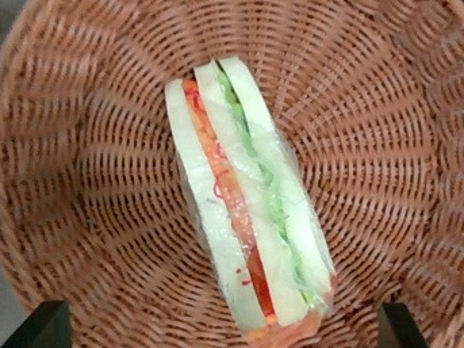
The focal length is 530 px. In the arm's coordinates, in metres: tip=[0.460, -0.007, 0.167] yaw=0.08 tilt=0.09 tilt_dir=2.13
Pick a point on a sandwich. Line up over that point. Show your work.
Sandwich: at (248, 205)
Where the gripper would land: (243, 259)
Error right in the picture ≈ 0.001 m
Error up in the picture ≈ 0.019 m
Picture right, in the arm's axes = (cos(yaw), sin(yaw)) = (cos(0.08), sin(0.08)) = (0.997, 0.080)
Picture up, in the arm's axes = (-sin(yaw), cos(yaw)) = (-0.080, 0.997)
Move = error right * picture right + error up * picture up = 0.001 * (0.997, 0.080) + 0.019 * (-0.080, 0.997) = (-0.001, 0.019) m
New position = tip + move = (0.460, -0.007) + (-0.001, 0.019) = (0.459, 0.012) m
Length of the move = sqrt((-0.001)^2 + 0.019^2) = 0.019 m
Lined up to begin with (within 0.02 m)? 0.019 < 0.02, so yes
